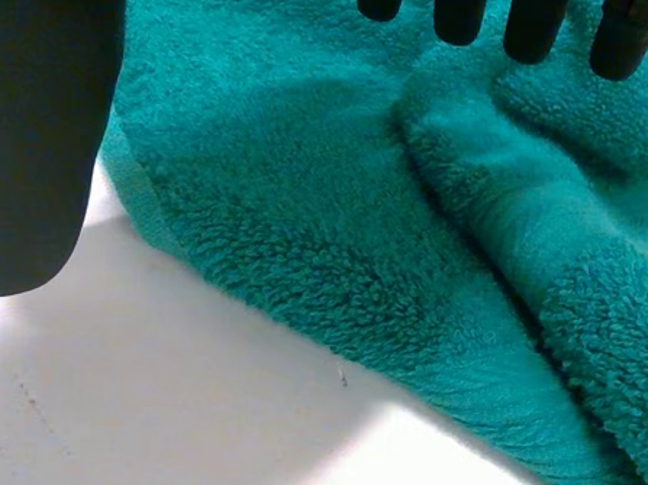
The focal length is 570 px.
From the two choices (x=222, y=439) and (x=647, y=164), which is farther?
(x=647, y=164)

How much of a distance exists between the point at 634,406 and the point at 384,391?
5.9 cm

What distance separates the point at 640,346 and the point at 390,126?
10.5 centimetres

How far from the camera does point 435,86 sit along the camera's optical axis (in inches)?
8.24

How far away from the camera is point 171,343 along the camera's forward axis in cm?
12.8

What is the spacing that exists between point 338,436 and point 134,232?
0.068m

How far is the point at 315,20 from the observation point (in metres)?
0.212

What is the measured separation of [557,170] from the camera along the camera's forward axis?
7.98 inches

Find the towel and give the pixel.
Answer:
(302, 164)

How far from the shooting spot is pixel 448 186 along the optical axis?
6.99 inches

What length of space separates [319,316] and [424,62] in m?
0.123

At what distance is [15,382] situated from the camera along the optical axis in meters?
0.112

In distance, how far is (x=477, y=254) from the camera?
17.3cm

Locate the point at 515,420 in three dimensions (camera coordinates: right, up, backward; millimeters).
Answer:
(48, -45, -141)

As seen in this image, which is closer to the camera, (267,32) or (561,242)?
(561,242)

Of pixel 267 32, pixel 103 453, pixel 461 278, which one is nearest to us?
pixel 103 453

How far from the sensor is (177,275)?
0.450 ft

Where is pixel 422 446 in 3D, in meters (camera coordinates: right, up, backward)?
(0.024, -0.049, -0.137)
